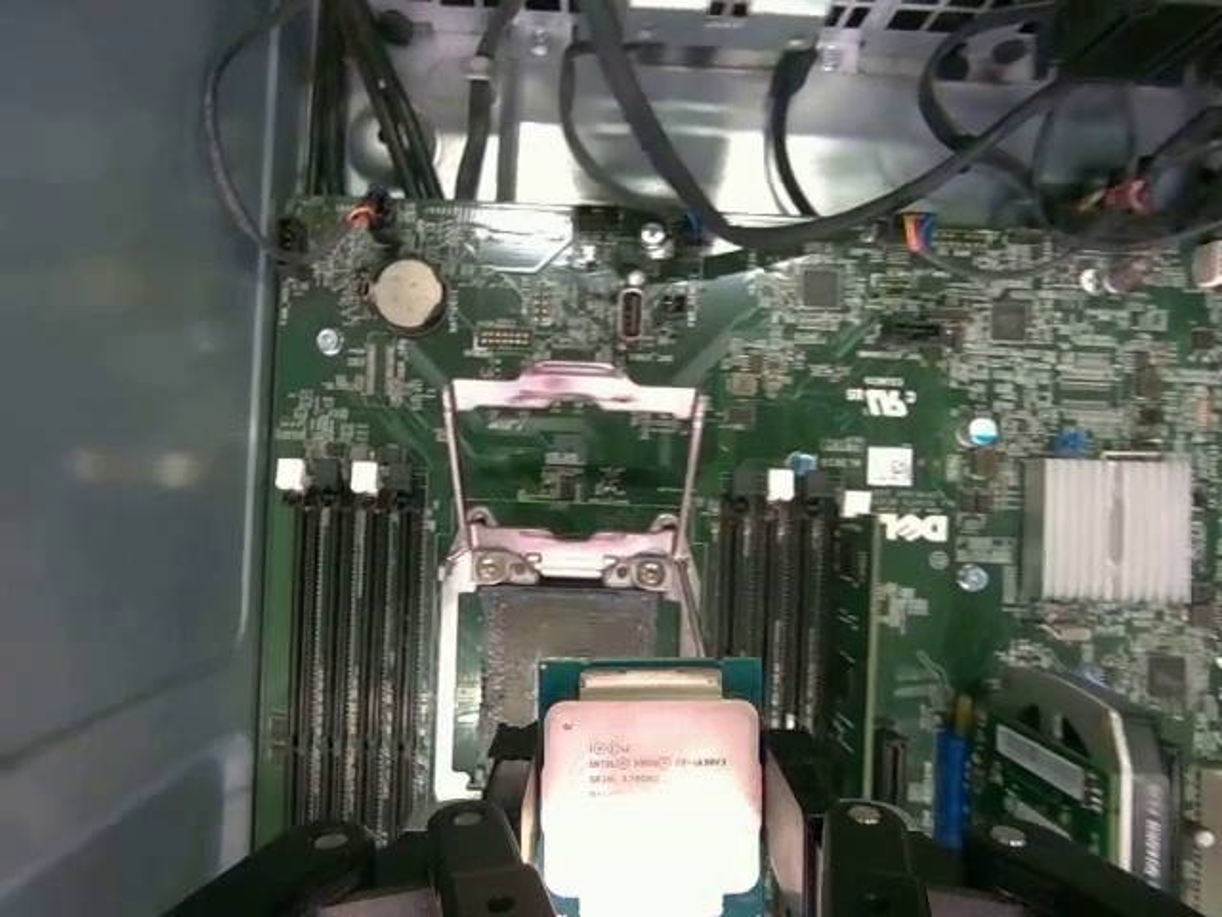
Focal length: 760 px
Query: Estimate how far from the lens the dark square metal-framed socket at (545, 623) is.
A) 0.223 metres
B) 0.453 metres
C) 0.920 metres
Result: A
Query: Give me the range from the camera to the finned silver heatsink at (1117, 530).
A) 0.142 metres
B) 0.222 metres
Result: B
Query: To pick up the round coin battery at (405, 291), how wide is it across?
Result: 0.021 metres
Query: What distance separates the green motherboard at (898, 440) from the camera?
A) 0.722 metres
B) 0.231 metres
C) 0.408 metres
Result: B
